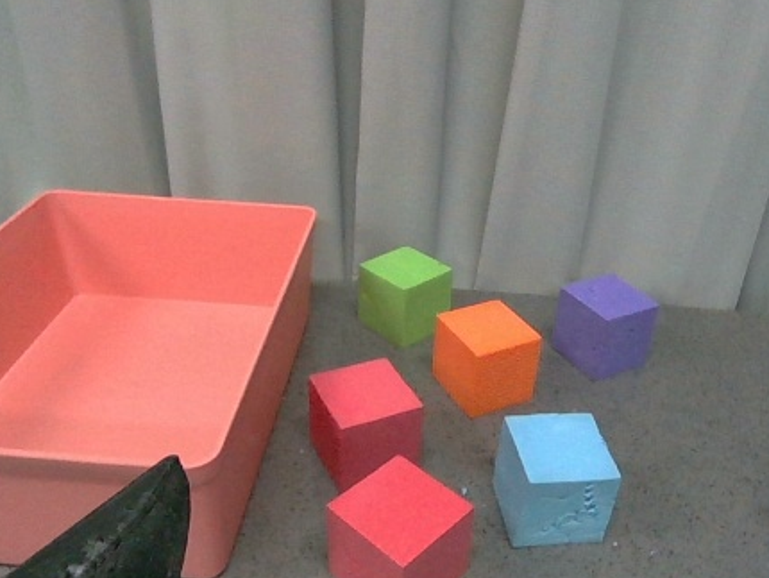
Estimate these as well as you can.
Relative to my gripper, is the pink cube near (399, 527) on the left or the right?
Hmm, left.
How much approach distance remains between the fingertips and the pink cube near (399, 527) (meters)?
The pink cube near (399, 527) is 0.207 meters ahead.
